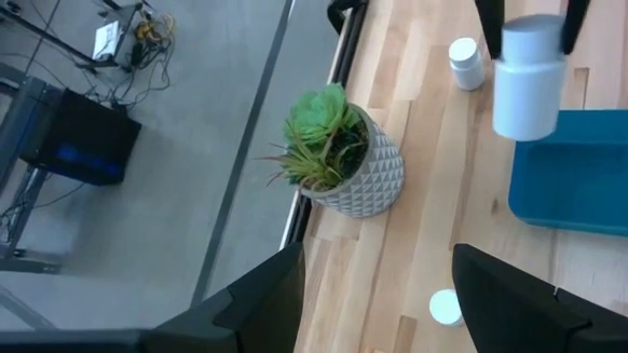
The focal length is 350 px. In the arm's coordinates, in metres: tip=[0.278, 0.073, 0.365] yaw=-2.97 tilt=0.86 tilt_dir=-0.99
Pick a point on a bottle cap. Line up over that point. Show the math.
Bottle cap: pixel (464, 53)
Where the gripper would land: (487, 327)
Offset right in the picture ≈ 0.033 m, after correcting for the viewing angle (in raw pixels, the point is left of the landing spot)
Offset up in the picture ≈ 0.331 m
Picture right, in the arm's axes = (cos(yaw), sin(yaw)) = (cos(-2.97), sin(-2.97)) = (-0.985, -0.171)
Picture up, in the arm's axes = (-sin(yaw), cos(yaw)) = (0.171, -0.985)
Move = offset right × picture right + offset up × picture up = 0.033 × (-0.985, -0.171) + 0.331 × (0.171, -0.985) = (0.024, -0.332) m
New position = tip + move = (0.278, 0.073) + (0.024, -0.332) = (0.302, -0.259) m
Distance to move = √(0.024² + (-0.332)²) = 0.333 m
Lined up before moving (within 0.02 m)? 0.333 ≥ 0.02, so no
